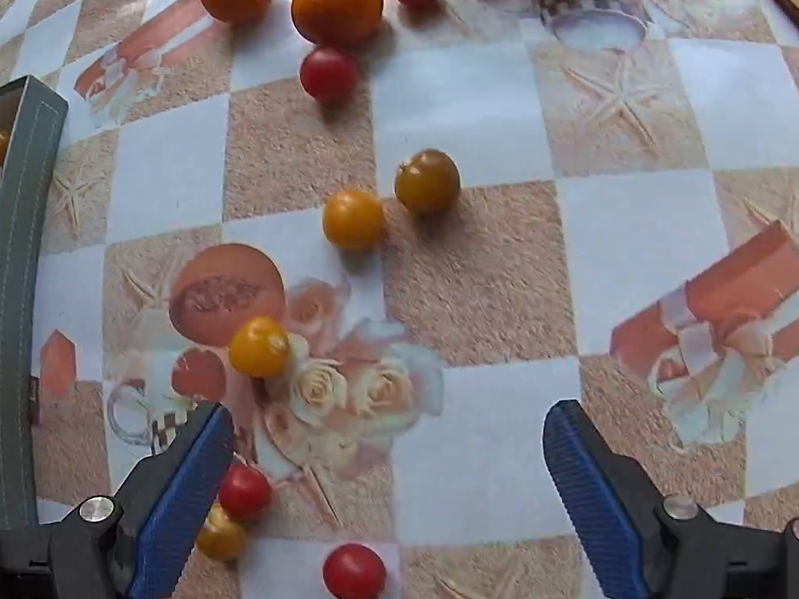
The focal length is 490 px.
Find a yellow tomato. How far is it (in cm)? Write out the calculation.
Pixel: (259, 346)
Opposite edges: (229, 346), (289, 346)
Size in the image = 289 - 229 = 60 px
Actual size ~ 2.1 cm
Depth = focal length * actual size / size in the image = 490 * 2.1 / 60 = 17.1 cm
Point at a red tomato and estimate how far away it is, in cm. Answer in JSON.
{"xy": [329, 75], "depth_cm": 17.8}
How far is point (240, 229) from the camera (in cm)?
19.1
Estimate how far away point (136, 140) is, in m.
0.213
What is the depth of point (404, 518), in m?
0.159
